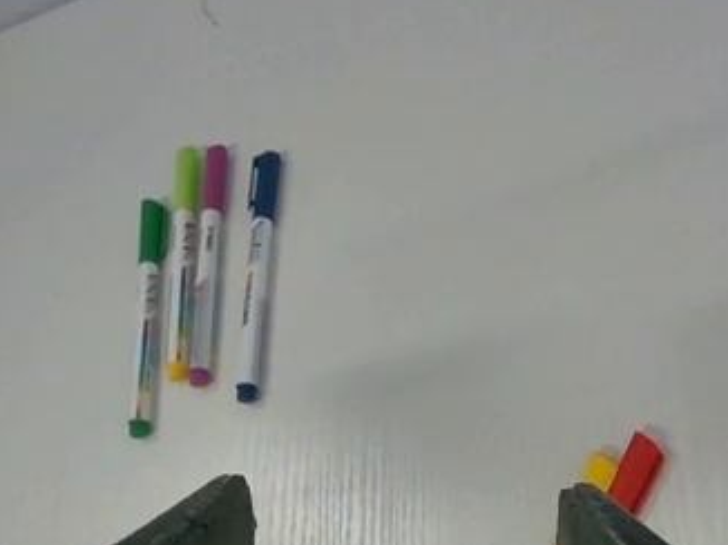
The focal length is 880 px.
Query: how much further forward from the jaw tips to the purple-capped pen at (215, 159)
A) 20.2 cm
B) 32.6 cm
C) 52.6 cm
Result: B
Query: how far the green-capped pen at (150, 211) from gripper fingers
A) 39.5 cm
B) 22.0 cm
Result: A
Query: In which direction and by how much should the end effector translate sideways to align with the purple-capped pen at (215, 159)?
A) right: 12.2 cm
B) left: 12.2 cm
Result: B
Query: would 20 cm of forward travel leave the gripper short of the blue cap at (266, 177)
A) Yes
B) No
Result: A
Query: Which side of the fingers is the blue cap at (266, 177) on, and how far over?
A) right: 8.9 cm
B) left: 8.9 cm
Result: B
